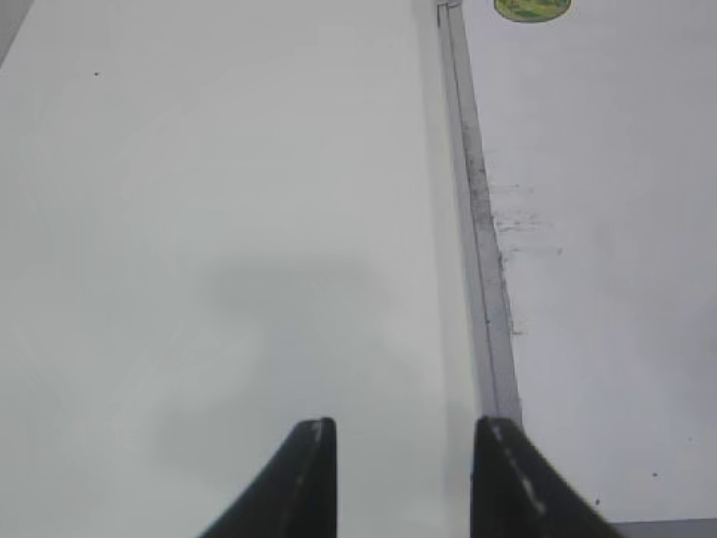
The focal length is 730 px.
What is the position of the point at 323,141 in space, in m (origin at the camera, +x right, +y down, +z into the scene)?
(-0.023, -0.082, 0.476)

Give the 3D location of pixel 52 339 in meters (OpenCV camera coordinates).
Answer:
(-0.163, 0.038, 0.401)

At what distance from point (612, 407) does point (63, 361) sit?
27.7 centimetres

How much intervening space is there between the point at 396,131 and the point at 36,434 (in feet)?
0.887

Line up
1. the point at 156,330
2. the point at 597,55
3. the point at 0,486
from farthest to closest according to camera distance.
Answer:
the point at 597,55, the point at 156,330, the point at 0,486

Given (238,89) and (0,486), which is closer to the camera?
(0,486)

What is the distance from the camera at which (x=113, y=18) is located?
60.4cm

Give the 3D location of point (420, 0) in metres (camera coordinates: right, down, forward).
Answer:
(0.048, -0.206, 0.566)

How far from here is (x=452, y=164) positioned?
44.6 cm

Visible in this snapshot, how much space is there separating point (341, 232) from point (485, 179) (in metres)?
0.092

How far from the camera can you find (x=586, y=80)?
18.70 inches

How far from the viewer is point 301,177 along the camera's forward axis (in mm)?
458

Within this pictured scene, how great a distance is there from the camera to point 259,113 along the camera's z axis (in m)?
0.504

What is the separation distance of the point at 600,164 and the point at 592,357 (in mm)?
134

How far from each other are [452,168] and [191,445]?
0.721 feet

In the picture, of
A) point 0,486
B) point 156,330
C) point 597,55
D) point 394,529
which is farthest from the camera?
point 597,55

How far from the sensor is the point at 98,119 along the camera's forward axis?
521mm

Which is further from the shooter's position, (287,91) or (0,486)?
(287,91)

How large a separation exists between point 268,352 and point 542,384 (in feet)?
0.452

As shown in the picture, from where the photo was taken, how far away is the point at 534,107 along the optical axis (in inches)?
18.33

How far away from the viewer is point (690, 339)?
0.346 m

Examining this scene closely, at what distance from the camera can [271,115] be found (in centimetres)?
50.1

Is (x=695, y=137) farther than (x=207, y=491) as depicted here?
Yes
